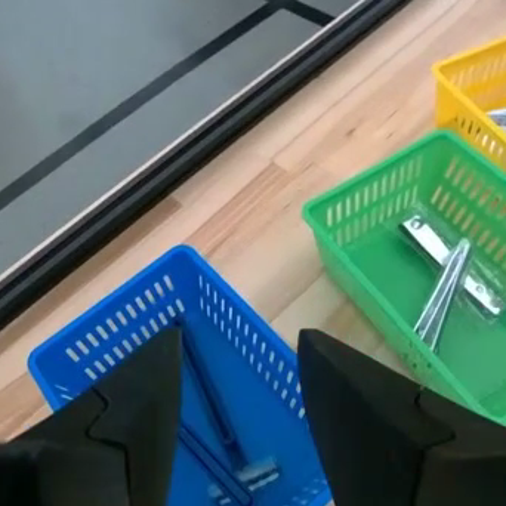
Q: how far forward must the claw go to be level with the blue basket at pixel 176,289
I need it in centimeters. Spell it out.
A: eighteen centimetres
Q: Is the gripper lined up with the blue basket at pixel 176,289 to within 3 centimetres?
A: no
